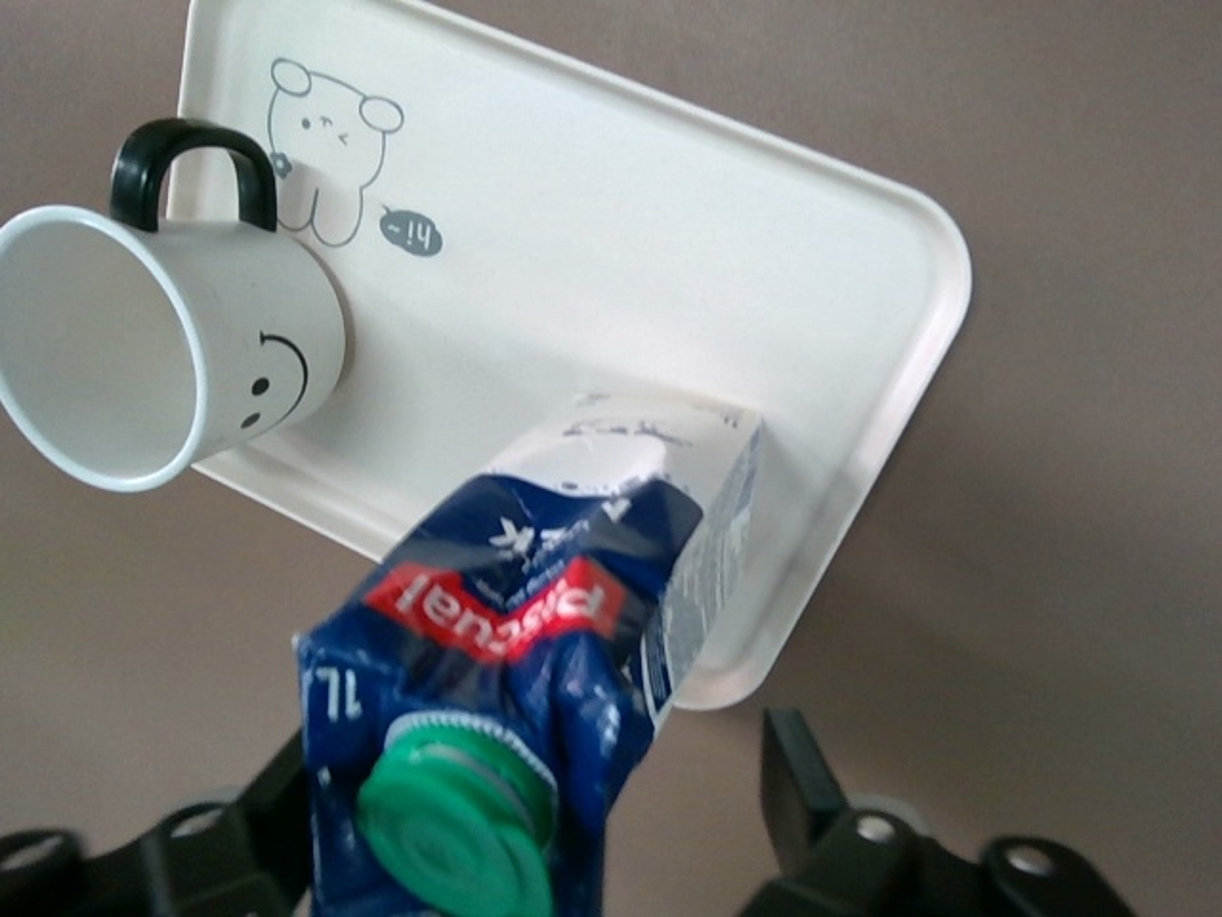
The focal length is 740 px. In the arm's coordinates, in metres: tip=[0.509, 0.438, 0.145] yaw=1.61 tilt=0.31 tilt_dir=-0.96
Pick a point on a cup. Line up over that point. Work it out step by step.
Cup: pixel (159, 344)
Spot straight below the gripper: (681, 508)
Offset right in the picture ≈ -0.212 m
Offset up in the picture ≈ 0.066 m
Picture right, in the arm's axes = (cos(yaw), sin(yaw)) = (cos(1.61), sin(1.61)) = (-0.039, 0.999)
Picture up, in the arm's axes = (-sin(yaw), cos(yaw)) = (-0.999, -0.039)
Move = offset right × picture right + offset up × picture up = -0.212 × (-0.039, 0.999) + 0.066 × (-0.999, -0.039) = (-0.058, -0.214) m
New position = tip + move = (0.509, 0.438) + (-0.058, -0.214) = (0.451, 0.224) m
Length of the move = √((-0.058)² + (-0.214)²) = 0.222 m
Lined up before moving (within 0.02 m)? 0.222 ≥ 0.02, so no
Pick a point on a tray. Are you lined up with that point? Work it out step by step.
Tray: pixel (541, 230)
Spot straight below the gripper: (681, 508)
Offset right in the picture ≈ -0.055 m
Offset up in the picture ≈ 0.109 m
Picture right, in the arm's axes = (cos(yaw), sin(yaw)) = (cos(1.61), sin(1.61)) = (-0.039, 0.999)
Picture up, in the arm's axes = (-sin(yaw), cos(yaw)) = (-0.999, -0.039)
Move = offset right × picture right + offset up × picture up = -0.055 × (-0.039, 0.999) + 0.109 × (-0.999, -0.039) = (-0.107, -0.059) m
New position = tip + move = (0.509, 0.438) + (-0.107, -0.059) = (0.402, 0.379) m
Length of the move = √((-0.107)² + (-0.059)²) = 0.122 m
Lined up (within 0.02 m)? 0.122 ≥ 0.02, so no
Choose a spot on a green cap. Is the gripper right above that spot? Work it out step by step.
Green cap: pixel (455, 803)
Spot straight below the gripper: (681, 508)
Offset right in the picture ≈ 0.000 m
Offset up in the picture ≈ 0.024 m, ignoring height (the point only appears below the landing spot because of the viewpoint)
Picture right, in the arm's axes = (cos(yaw), sin(yaw)) = (cos(1.61), sin(1.61)) = (-0.039, 0.999)
Picture up, in the arm's axes = (-sin(yaw), cos(yaw)) = (-0.999, -0.039)
Move = offset right × picture right + offset up × picture up = 0.000 × (-0.039, 0.999) + 0.024 × (-0.999, -0.039) = (-0.024, -0.001) m
New position = tip + move = (0.509, 0.438) + (-0.024, -0.001) = (0.485, 0.437) m
Length of the move = √((-0.024)² + (-0.001)²) = 0.024 m
Lined up (within 0.02 m)? 0.024 ≥ 0.02, so no
